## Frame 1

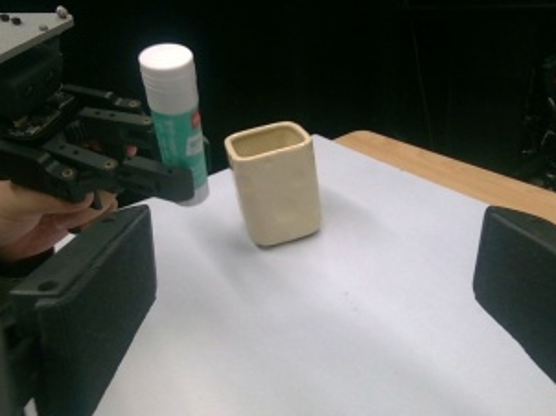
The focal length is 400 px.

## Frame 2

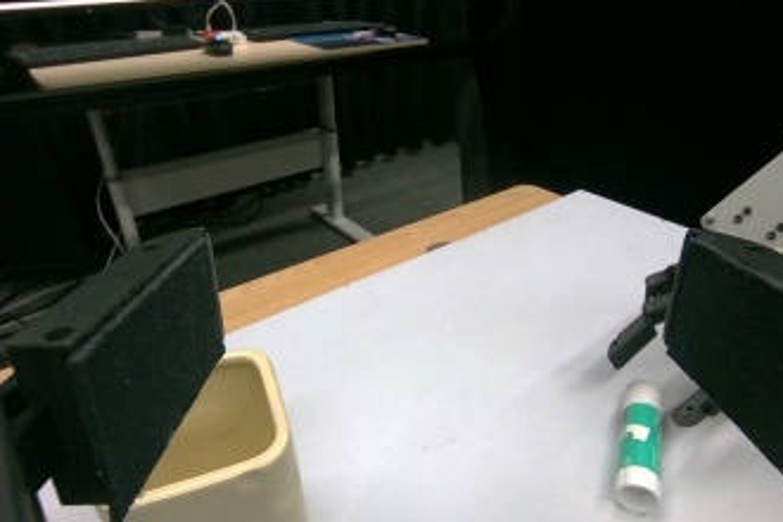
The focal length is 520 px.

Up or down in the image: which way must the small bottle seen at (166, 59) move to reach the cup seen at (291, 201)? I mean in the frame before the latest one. down
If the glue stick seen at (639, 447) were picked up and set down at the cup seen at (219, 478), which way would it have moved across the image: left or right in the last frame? left
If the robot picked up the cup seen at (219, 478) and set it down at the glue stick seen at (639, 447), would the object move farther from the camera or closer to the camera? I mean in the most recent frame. farther
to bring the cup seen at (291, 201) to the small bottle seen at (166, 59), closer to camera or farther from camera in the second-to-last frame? closer
